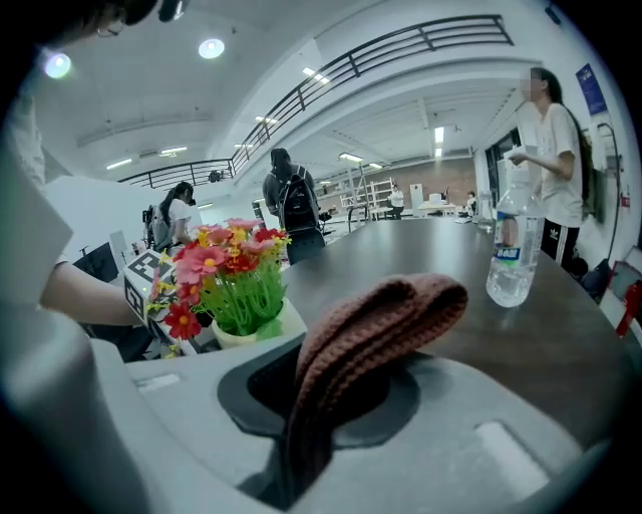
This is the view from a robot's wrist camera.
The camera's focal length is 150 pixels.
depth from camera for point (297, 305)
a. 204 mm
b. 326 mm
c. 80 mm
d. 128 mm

b

